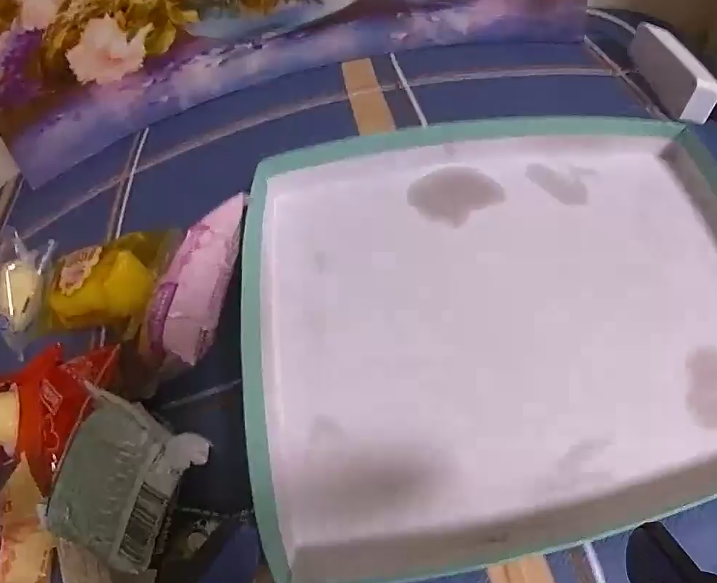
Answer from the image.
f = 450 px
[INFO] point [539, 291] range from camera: 0.217m
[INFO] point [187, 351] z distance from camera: 0.192m
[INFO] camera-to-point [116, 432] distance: 0.157m
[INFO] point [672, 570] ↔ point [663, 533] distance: 0.012m
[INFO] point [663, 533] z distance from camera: 0.070m
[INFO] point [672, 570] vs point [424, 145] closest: point [672, 570]
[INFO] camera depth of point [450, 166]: 0.274m
